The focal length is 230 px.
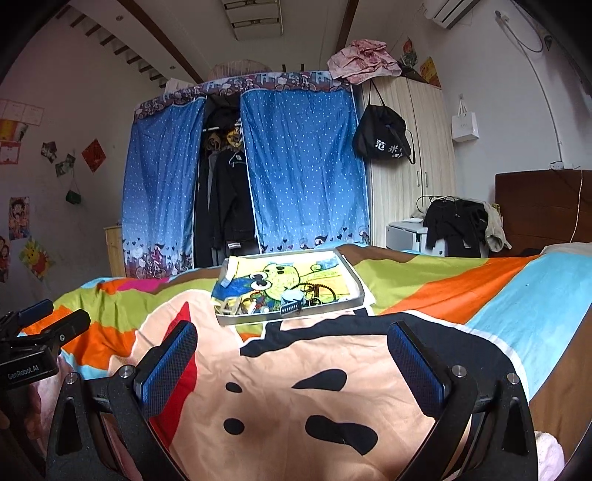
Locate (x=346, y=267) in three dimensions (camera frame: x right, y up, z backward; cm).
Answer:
(15.2, -2.8, -61.9)

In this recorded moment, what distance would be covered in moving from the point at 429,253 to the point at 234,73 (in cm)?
162.2

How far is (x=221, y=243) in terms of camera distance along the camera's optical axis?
1.343m

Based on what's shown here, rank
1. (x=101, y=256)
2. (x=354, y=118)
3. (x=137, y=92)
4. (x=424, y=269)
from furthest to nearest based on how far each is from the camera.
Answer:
(x=137, y=92) → (x=101, y=256) → (x=354, y=118) → (x=424, y=269)

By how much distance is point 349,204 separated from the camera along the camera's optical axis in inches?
47.26

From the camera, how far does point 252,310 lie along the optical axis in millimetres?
507

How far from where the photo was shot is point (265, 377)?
1.226ft

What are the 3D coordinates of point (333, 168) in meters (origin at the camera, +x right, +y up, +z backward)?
(0.227, 0.492, -1.181)

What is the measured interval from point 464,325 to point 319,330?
11.51 inches

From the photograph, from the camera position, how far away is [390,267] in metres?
0.615

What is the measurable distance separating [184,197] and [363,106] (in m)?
1.226

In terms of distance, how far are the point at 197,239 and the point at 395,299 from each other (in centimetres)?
116.1

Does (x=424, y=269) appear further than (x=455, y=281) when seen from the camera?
Yes

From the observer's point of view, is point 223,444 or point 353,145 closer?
point 223,444

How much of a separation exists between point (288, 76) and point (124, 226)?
1463 mm

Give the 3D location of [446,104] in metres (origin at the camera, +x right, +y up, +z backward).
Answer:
(1.133, 1.119, -1.086)

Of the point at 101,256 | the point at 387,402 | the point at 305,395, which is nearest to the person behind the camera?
the point at 387,402

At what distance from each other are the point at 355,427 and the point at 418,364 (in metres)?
0.239

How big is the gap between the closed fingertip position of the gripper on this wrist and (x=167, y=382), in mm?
79

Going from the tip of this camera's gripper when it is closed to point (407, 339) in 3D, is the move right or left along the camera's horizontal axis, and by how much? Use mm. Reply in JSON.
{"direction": "right", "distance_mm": 51}

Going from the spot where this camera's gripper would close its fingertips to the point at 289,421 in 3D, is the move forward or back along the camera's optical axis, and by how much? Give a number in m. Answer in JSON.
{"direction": "forward", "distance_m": 0.119}

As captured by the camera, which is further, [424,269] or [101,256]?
[101,256]

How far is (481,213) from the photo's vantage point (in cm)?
74.7

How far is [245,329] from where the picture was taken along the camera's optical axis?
0.472 m

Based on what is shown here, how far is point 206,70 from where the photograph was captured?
8.416 feet

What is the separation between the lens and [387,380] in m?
0.298

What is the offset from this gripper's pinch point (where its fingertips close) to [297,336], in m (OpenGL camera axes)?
(0.010, -0.125, -0.319)
